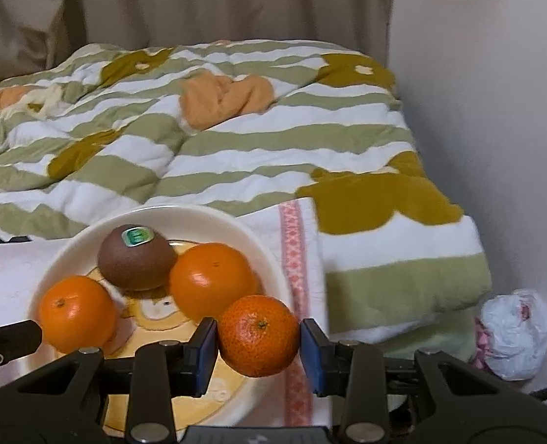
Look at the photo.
- Determine whether the plate at (x=74, y=245) or the mandarin at (x=259, y=336) is closer to the camera. Format: JSON
- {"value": "mandarin"}
- The surface at (x=28, y=87) vs the surface at (x=414, y=244): how much deeper into the scene is the first? (in inches) Format: JSON
- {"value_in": 20.3}
- Say the depth of the surface at (x=141, y=65). (in inches) Format: JSON
- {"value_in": 40.5}
- distance camera the surface at (x=389, y=109)
(in inches) Format: JSON
- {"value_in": 29.9}
- How far is the surface at (x=536, y=63) from the mandarin at (x=259, y=336)? (in inches) Format: JSON
- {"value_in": 25.1}
- More than 8 inches between the camera and the surface at (x=536, y=63)? Format: JSON
- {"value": true}
